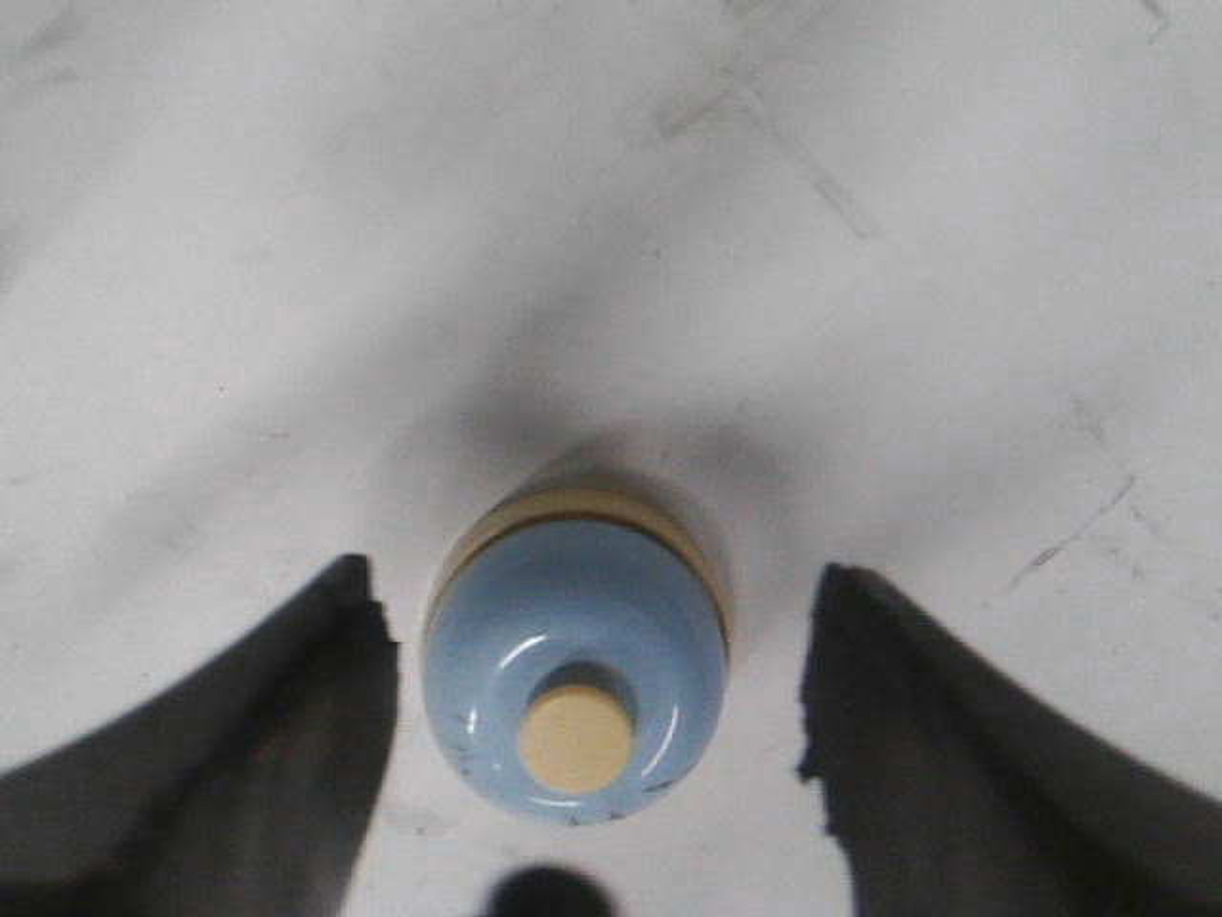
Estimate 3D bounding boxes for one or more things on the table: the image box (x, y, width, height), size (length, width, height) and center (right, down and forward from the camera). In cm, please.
blue round wooden jar: [422, 489, 305, 336], [5.3, 5.1, 4.3], [-0.7, 3.5, 17.5] cm

